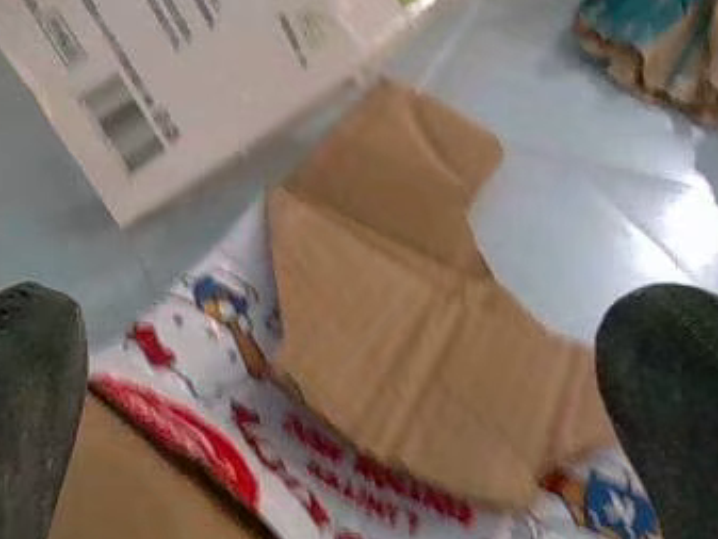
Does the spot at pixel <393, 33> lie farther from the camera than the spot at pixel <254, 75>? Yes or no? -> Yes
quick q: the spot at pixel <346, 9> under 12 cm from the cam? Yes or no? -> No
From the camera's point of view, which is nearer: the spot at pixel <674, 397> or the spot at pixel <463, 518>? -> The spot at pixel <674, 397>
